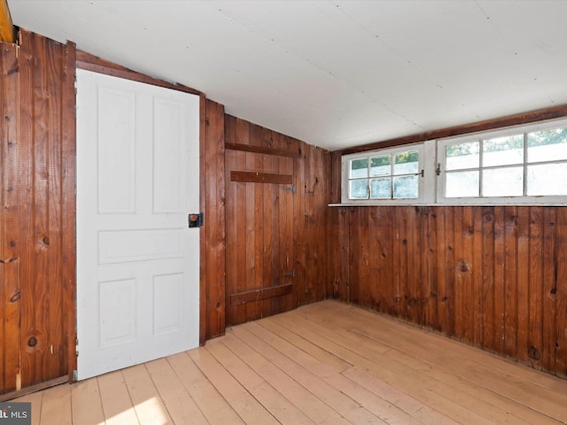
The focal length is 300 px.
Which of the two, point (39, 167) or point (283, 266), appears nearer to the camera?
point (39, 167)

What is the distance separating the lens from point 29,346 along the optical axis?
6.22 ft

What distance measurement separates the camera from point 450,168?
2682 mm

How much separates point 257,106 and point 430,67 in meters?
1.42

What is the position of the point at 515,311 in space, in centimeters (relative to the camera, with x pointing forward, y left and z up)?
(226, -174, -74)

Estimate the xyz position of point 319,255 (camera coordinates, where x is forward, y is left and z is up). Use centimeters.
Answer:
(367, -44, -52)

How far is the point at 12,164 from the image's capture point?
6.09 ft

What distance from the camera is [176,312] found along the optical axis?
2.39 m

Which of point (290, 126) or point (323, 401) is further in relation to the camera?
point (290, 126)

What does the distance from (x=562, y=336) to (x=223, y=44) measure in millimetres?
2931

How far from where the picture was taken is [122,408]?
1723mm

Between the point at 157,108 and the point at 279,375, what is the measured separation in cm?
215

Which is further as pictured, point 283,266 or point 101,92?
point 283,266

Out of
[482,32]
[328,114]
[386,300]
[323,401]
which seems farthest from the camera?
[386,300]

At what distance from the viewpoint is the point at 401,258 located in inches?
119

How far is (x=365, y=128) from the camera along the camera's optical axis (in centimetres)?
288

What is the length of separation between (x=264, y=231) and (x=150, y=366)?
1.55m

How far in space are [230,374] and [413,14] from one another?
7.74ft

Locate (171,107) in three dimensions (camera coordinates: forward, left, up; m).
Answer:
(2.36, 0.88, 0.83)

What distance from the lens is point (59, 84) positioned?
199cm

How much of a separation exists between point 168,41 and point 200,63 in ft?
0.85

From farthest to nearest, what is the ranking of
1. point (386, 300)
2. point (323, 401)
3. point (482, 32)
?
point (386, 300), point (323, 401), point (482, 32)

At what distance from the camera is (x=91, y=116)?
2048 mm
